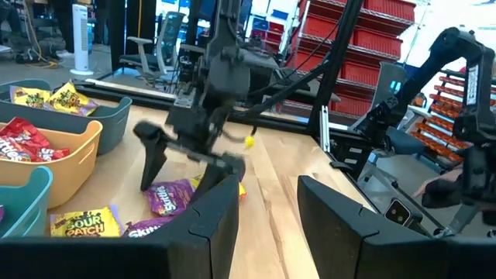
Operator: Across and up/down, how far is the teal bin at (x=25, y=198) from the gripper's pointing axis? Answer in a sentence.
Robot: To center the teal bin at (x=25, y=198) on the tool axis, the gripper moves 10.1 inches to the left and 3.7 inches down.
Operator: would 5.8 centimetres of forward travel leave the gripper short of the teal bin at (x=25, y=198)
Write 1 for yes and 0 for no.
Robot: 1
